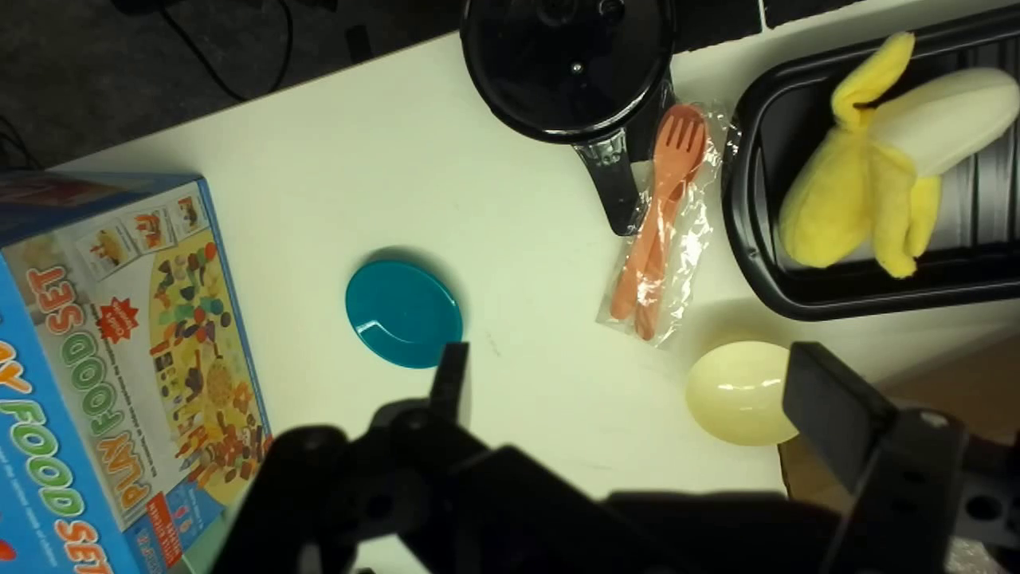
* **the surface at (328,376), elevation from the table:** 0.0 cm.
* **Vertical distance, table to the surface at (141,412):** 12.0 cm.
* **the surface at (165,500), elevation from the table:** 12.7 cm.
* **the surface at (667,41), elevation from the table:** 2.0 cm.
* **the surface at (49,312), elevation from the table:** 15.0 cm.
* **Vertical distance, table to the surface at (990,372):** 2.1 cm.
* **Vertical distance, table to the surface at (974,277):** 1.9 cm.
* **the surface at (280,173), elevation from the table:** 0.0 cm.
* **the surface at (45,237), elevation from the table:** 13.6 cm.
